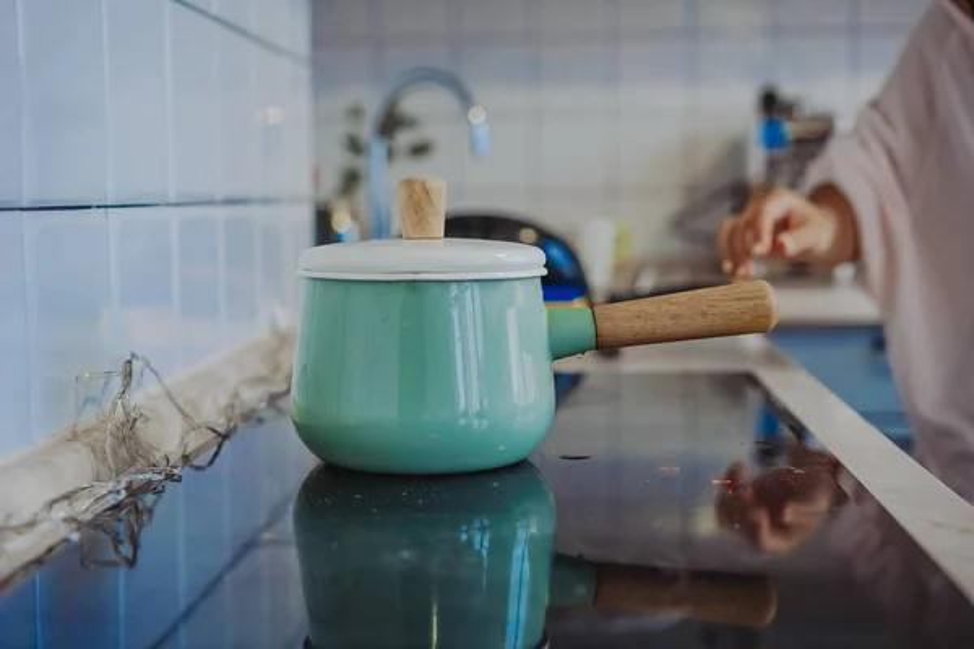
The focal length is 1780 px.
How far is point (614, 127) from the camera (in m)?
3.166
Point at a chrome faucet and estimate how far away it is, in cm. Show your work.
Pixel: (382, 143)
Endpoints: (369, 236), (458, 78)
Size in pixels = √((458 - 369)² + (236 - 78)²) = 181 px
Real size ≈ 23.4 cm
Depth = focal length · real size / size in pixels = 1780 · 23.4 / 181 = 230.1 cm
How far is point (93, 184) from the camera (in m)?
1.192
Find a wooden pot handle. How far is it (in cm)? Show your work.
Pixel: (687, 315)
Endpoints: (596, 328), (773, 304)
Size in pixels = √((773 - 596)² + (328 - 304)²) = 179 px
Real size ≈ 11.5 cm
Depth = focal length · real size / size in pixels = 1780 · 11.5 / 179 = 114.4 cm
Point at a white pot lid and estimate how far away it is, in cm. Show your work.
Pixel: (421, 262)
Endpoints: (297, 262), (544, 258)
Size in pixels = √((544 - 297)² + (262 - 258)²) = 247 px
Real size ≈ 15.1 cm
Depth = focal length · real size / size in pixels = 1780 · 15.1 / 247 = 108.8 cm
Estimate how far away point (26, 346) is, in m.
1.093
